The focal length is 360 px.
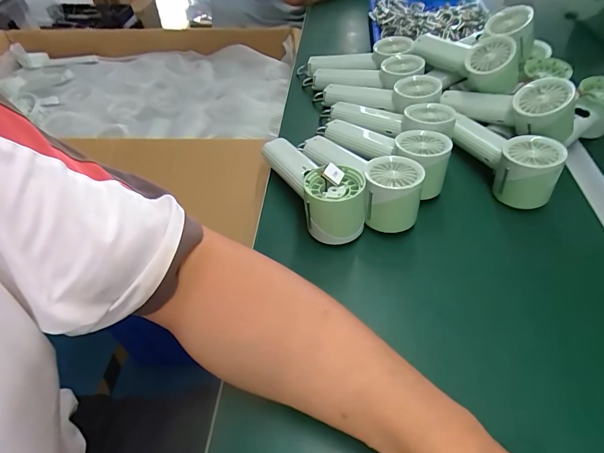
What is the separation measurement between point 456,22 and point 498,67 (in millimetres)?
256

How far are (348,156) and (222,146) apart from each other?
8.08 inches

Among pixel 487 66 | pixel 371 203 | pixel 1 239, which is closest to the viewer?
pixel 1 239

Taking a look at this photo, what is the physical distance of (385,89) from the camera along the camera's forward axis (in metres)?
0.526

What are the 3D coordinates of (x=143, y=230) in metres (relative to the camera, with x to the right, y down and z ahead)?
(-0.113, 0.003, 0.259)

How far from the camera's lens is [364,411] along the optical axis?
8.92 inches

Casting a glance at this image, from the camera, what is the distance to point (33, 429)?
23.5 centimetres

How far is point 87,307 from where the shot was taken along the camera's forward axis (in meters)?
0.243

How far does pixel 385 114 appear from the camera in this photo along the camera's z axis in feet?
1.646

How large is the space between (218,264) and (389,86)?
0.392m

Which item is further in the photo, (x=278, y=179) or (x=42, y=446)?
(x=278, y=179)

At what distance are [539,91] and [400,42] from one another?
8.84 inches

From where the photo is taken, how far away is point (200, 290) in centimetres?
27.4

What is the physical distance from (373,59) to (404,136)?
230mm

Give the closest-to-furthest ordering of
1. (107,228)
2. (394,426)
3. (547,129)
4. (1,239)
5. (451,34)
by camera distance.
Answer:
(1,239)
(394,426)
(107,228)
(547,129)
(451,34)

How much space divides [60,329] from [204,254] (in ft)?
0.340

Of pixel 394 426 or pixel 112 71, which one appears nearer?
pixel 394 426

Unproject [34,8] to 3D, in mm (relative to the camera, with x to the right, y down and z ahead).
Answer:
(-955, -777, 1309)

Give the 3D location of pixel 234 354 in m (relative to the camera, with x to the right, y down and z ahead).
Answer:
(-0.049, 0.094, 0.263)

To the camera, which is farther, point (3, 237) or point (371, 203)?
point (371, 203)

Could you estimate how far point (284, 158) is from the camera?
17.55 inches

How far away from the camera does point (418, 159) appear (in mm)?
389

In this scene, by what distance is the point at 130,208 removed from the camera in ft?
0.861
